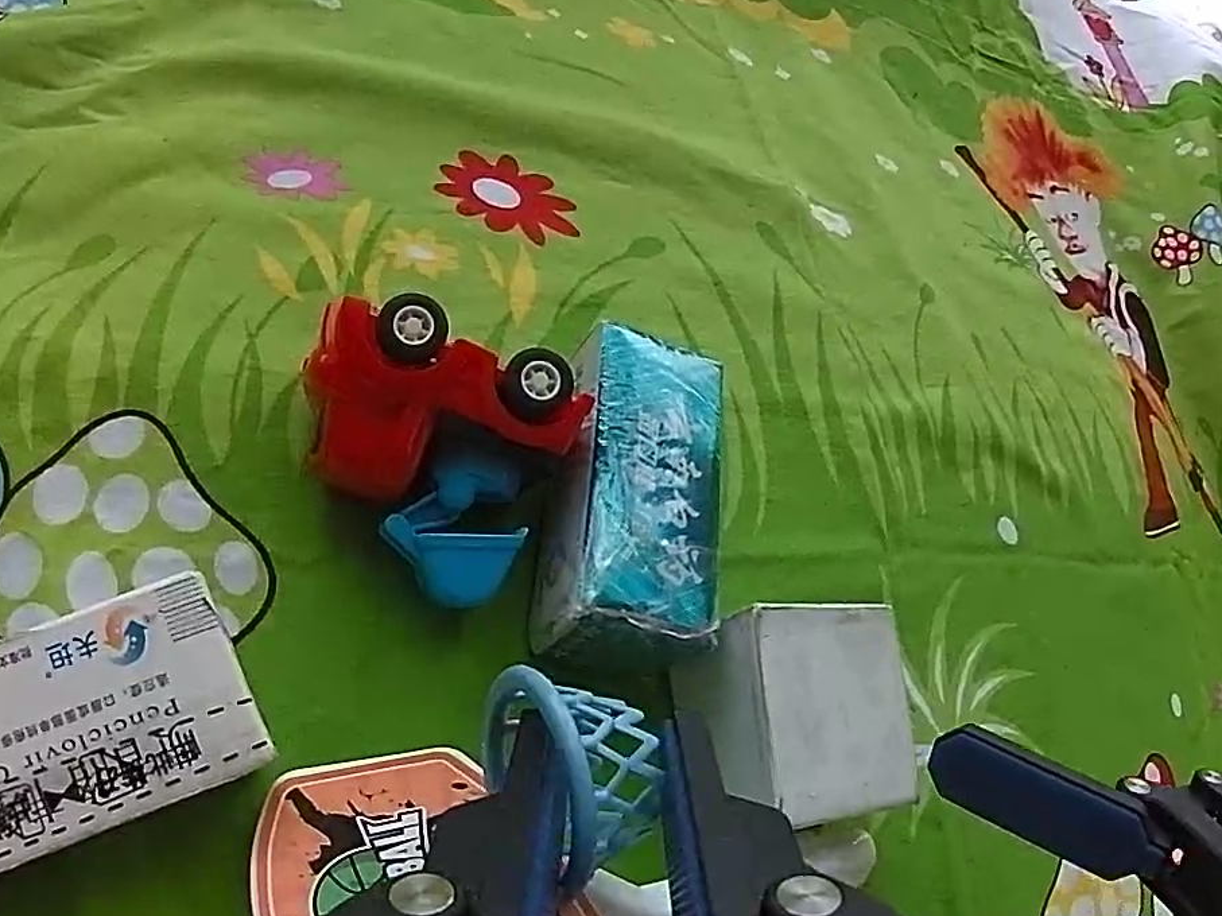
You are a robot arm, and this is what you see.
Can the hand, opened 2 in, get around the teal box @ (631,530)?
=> yes
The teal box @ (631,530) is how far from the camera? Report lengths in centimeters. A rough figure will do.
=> Estimated at 16 cm.
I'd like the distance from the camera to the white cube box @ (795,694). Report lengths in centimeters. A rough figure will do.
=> 15 cm from the camera.
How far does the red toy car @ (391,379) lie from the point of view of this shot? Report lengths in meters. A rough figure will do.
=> 0.14 m or so.
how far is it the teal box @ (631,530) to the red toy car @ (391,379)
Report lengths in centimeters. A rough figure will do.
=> I'd say 5 cm.
